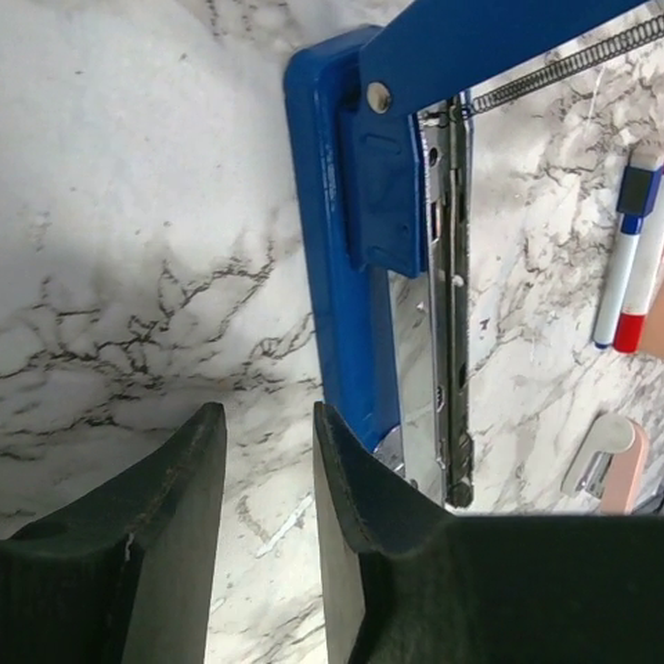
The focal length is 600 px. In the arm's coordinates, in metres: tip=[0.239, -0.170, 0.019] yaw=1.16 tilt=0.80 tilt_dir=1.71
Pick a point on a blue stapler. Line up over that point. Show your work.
Blue stapler: at (382, 109)
Going straight down, the gripper lands at: (240, 397)
Error right in the image ≈ 0.019 m
Error up in the image ≈ 0.072 m
Image right, in the arm's axes = (cos(yaw), sin(yaw)) = (cos(1.16), sin(1.16)) = (0.399, 0.917)
Image up, in the arm's axes = (-sin(yaw), cos(yaw)) = (-0.917, 0.399)
Move = error right × image right + error up × image up = 0.019 × (0.399, 0.917) + 0.072 × (-0.917, 0.399) = (-0.058, 0.046) m
Goal = tip + move = (0.239, -0.170) + (-0.058, 0.046) = (0.181, -0.124) m
Length of the move = √((-0.058)² + 0.046²) = 0.074 m
Lined up to begin with (within 0.02 m)? 0.074 ≥ 0.02, so no
